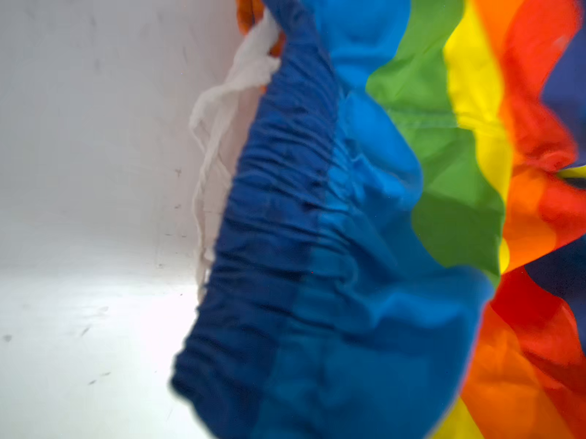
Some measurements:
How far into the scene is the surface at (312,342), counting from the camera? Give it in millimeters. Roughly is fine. 100 mm
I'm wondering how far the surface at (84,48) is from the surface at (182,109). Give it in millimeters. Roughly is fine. 46 mm
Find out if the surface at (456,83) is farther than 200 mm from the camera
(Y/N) N
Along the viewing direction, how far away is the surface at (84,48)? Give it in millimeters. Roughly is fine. 126 mm
